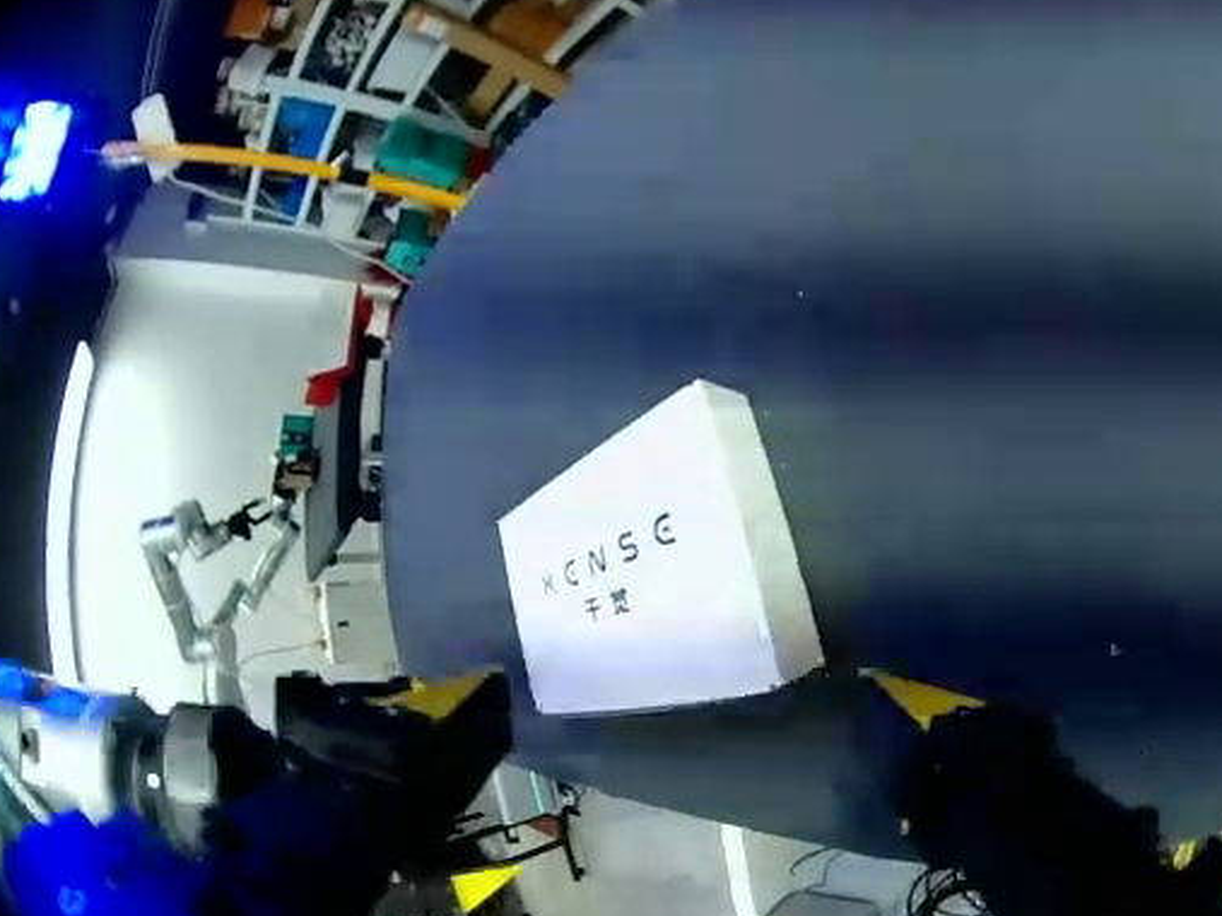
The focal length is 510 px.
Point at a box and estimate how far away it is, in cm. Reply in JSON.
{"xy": [639, 567], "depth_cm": 25.8}
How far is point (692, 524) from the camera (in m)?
0.236
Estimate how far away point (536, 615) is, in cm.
32.6
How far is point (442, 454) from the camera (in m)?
0.558
